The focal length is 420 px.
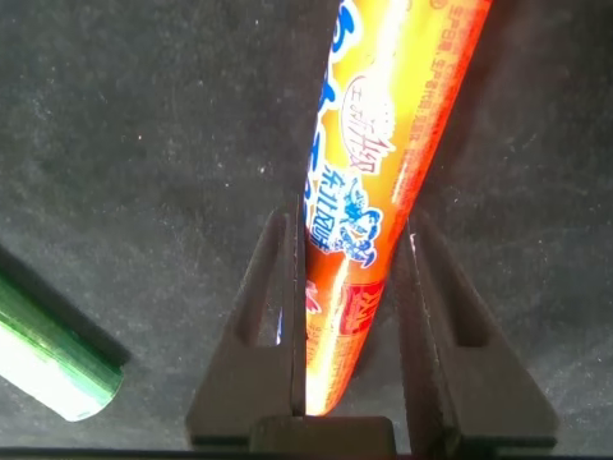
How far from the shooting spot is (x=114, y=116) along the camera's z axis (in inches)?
4.42

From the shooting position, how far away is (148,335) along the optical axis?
0.562ft

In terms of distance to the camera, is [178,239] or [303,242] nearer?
[303,242]

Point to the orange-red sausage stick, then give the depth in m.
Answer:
(388, 115), 0.083 m

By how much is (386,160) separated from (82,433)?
24.0 cm

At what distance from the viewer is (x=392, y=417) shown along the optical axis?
0.197 m

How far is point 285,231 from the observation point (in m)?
0.112

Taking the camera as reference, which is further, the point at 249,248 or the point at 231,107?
the point at 249,248

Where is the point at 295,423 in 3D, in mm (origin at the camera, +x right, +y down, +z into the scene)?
(-2, 29, 62)

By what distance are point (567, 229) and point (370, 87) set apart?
8.2 centimetres

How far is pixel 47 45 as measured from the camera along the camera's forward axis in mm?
102

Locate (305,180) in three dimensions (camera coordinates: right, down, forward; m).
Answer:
(0.000, -0.014, 0.120)

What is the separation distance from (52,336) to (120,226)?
61 mm

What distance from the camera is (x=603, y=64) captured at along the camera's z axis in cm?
9.3

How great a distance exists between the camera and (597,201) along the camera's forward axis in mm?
115

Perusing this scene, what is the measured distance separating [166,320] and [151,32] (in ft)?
0.351

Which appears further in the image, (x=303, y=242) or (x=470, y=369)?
(x=303, y=242)

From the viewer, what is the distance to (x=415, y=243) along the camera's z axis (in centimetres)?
10.4
